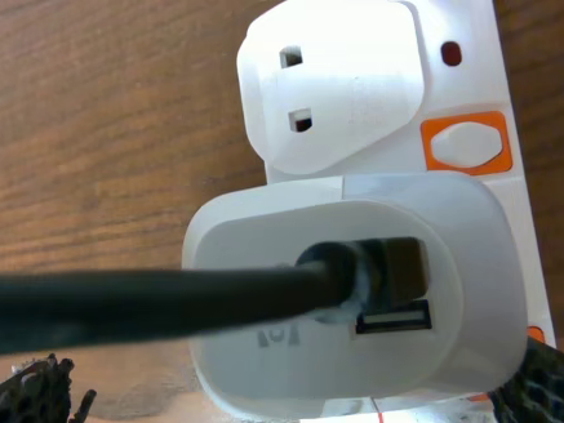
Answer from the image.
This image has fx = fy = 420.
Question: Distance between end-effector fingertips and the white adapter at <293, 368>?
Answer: 0.7 inches

